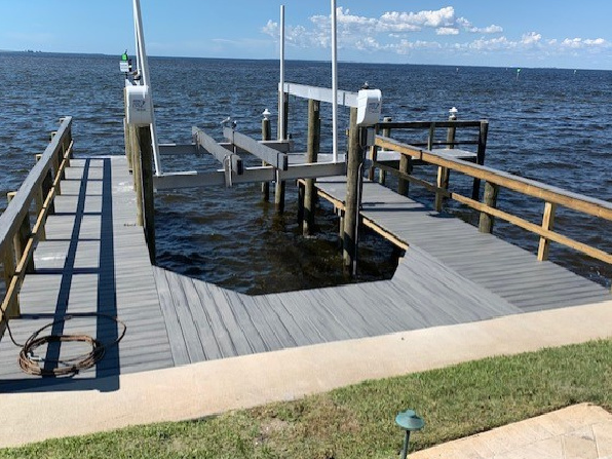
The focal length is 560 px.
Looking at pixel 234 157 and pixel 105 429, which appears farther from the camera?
pixel 234 157

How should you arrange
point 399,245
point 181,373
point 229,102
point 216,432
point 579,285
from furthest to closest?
point 229,102 > point 399,245 > point 579,285 > point 181,373 > point 216,432

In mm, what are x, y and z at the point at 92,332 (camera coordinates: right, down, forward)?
(-2122, 1022, 5508)

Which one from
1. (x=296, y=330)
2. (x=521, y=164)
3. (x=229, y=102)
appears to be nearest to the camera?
(x=296, y=330)

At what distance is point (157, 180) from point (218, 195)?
23.9 feet

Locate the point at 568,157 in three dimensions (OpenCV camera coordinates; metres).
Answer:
(11.09, -3.04, 23.68)

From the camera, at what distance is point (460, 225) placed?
380 inches

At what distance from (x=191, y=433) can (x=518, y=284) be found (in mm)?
4739

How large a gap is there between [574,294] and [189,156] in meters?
16.9

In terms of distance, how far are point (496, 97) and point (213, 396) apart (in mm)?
65970

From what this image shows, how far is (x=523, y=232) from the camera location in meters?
14.1

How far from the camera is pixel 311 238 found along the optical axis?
12792 mm

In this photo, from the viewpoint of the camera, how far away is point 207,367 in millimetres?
4878

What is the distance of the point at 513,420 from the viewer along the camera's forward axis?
13.4ft

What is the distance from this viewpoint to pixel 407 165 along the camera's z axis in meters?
11.1

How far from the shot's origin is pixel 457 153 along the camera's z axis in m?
15.5

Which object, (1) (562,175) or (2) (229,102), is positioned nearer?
(1) (562,175)

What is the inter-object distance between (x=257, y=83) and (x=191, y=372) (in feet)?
254

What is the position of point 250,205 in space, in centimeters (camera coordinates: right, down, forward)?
(-155, -65, 1539)

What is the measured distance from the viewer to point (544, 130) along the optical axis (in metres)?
32.1

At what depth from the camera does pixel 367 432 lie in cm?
389

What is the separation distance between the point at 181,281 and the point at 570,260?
8.98 meters

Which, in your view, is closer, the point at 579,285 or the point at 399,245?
the point at 579,285
